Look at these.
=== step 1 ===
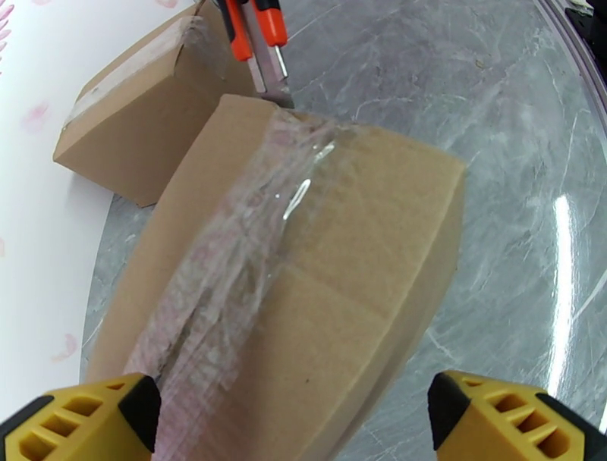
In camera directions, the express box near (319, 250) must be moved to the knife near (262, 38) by 1.0 inches left, 4.0 inches up and 0.9 inches forward.
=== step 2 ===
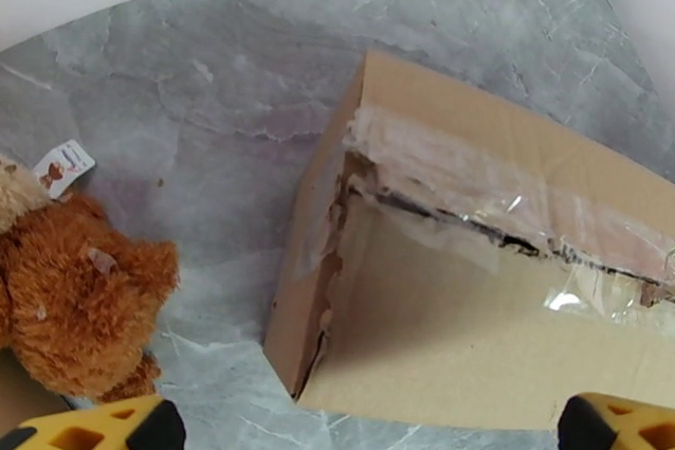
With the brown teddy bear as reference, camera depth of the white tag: farther.
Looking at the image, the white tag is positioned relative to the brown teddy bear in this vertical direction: up.
